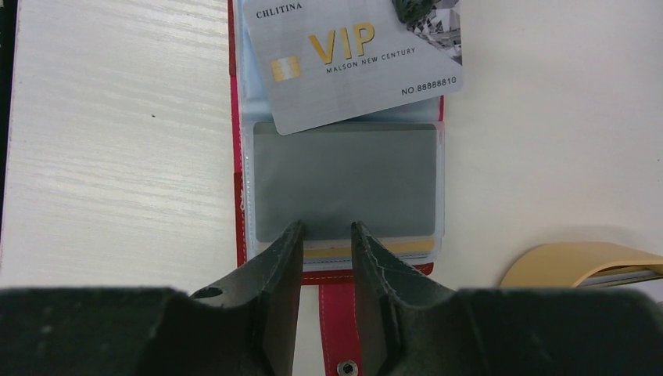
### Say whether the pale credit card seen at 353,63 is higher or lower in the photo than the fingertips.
Higher

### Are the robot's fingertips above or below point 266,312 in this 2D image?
Above

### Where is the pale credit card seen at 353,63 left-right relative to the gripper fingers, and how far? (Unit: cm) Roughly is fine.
Right: 1 cm

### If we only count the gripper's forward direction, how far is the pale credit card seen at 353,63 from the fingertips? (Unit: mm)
50 mm

